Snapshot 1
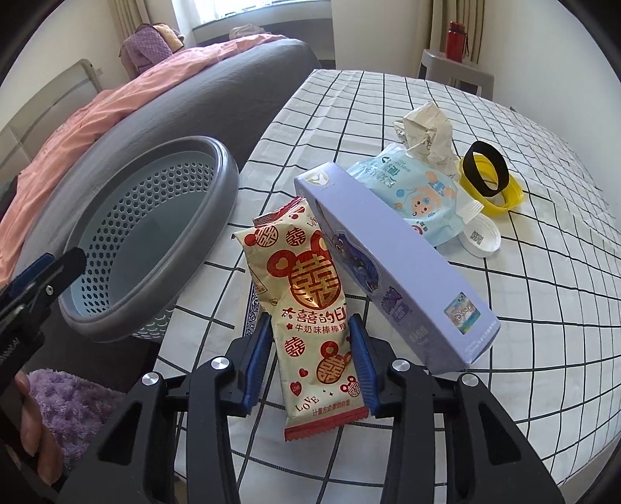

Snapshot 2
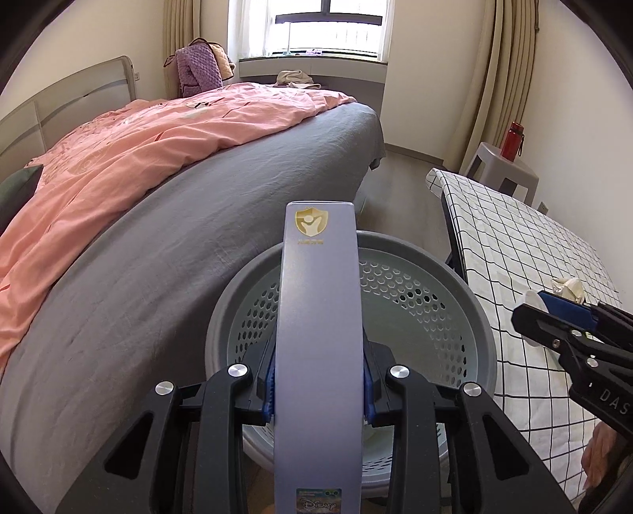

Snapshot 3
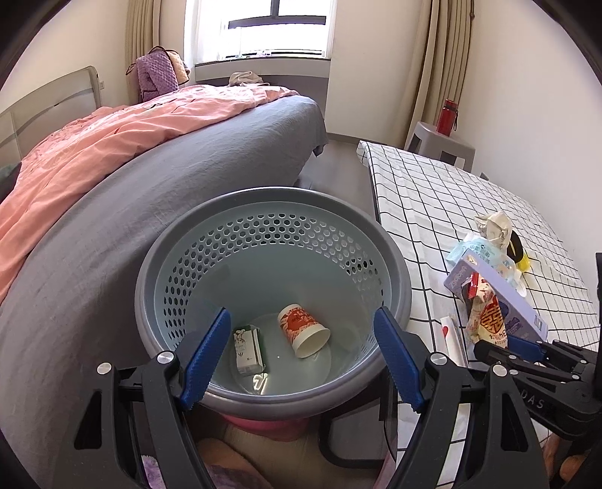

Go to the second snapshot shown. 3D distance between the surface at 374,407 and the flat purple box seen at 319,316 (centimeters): 3.8
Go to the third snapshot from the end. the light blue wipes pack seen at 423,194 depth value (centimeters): 15.4
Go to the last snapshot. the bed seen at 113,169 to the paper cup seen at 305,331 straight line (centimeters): 44.3
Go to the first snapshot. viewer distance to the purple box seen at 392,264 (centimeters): 11.1
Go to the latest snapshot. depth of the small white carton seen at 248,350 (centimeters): 37.1
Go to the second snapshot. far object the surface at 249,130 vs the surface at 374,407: surface at 249,130
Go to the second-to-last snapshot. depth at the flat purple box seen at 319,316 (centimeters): 8.7
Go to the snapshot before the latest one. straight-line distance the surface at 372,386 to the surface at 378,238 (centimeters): 21.8
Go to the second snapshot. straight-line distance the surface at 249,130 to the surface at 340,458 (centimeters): 50.5
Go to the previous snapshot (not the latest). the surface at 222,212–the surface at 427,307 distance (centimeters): 27.6
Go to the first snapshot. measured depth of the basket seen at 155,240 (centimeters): 34.6
